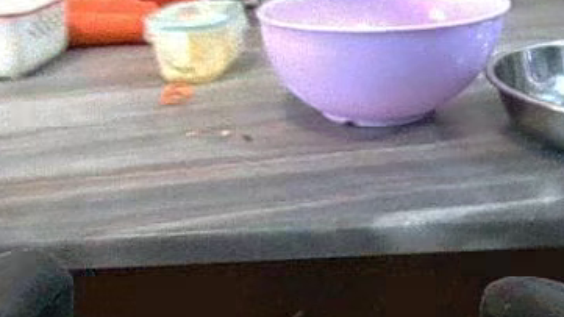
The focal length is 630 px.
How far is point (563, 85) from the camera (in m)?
0.373
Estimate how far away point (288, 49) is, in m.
0.339
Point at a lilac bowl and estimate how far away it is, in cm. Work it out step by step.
Location: (380, 50)
Opposite edges: (266, 55), (489, 55)
Size in pixels = 489 - 266 = 223 px
True size: about 12.0 cm
Distance = focal length * true size / size in pixels = 630 * 12.0 / 223 = 33.9 cm
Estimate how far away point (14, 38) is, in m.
0.506
